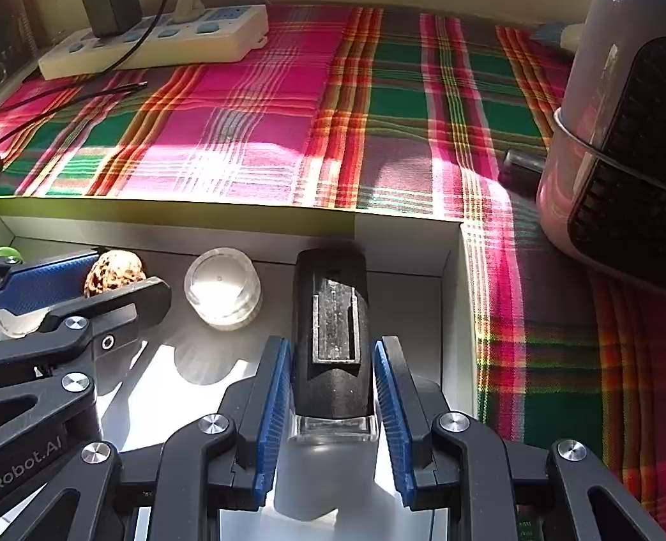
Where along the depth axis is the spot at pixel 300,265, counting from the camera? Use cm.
13.7 centimetres
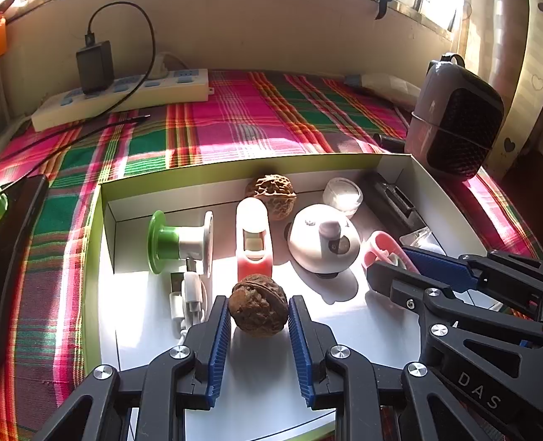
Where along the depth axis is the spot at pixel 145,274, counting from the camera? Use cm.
12.9 centimetres
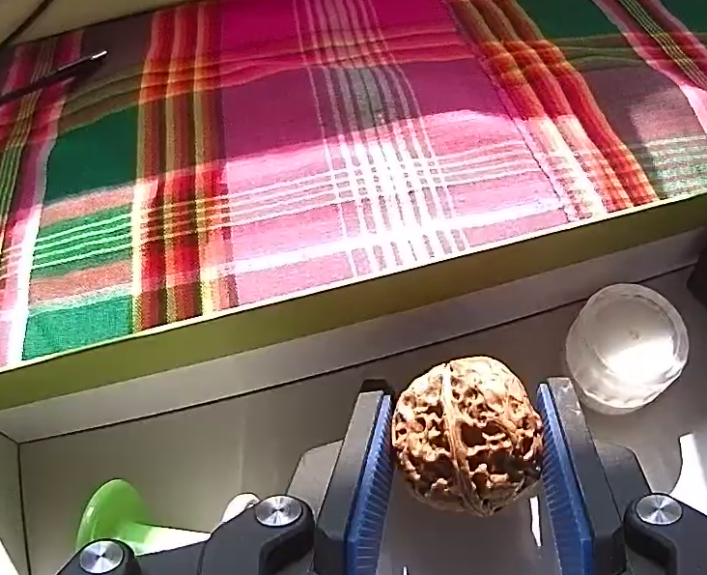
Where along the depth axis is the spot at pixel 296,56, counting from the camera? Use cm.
21.1 centimetres
